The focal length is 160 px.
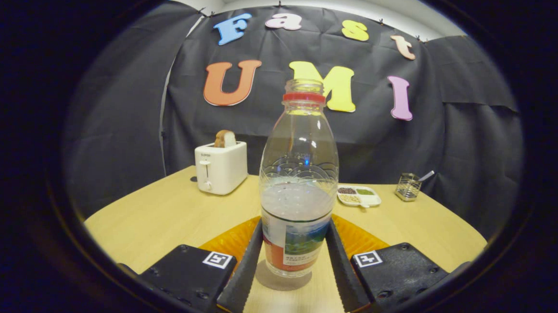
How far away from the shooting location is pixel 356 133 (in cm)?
69.6

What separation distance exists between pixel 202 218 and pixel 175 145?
0.632 m

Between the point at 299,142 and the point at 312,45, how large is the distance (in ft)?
3.070

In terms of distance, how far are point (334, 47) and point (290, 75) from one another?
371 mm

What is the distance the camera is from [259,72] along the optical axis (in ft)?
2.263

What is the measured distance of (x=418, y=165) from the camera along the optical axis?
698 millimetres

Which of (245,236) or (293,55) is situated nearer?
(245,236)

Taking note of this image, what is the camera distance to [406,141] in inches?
26.88

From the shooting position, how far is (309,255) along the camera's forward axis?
0.105m

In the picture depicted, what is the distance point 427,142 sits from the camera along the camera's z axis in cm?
66.1

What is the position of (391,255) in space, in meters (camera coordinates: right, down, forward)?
(0.062, 0.065, 0.053)

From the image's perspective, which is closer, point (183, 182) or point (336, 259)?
point (336, 259)

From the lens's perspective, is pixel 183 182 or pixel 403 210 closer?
pixel 403 210

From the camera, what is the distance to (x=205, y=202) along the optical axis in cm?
40.5

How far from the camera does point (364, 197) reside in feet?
1.523

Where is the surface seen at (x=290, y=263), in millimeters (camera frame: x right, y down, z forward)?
(7, 106, 106)

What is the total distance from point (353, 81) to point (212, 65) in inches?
30.80

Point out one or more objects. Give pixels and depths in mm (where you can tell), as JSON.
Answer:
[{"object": "wooden table", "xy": [163, 214]}, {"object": "white toaster", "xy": [221, 166], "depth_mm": 439}, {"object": "small wire holder", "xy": [408, 186]}, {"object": "clear plastic bottle", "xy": [298, 180]}, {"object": "orange coaster", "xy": [226, 244], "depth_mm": 91}]
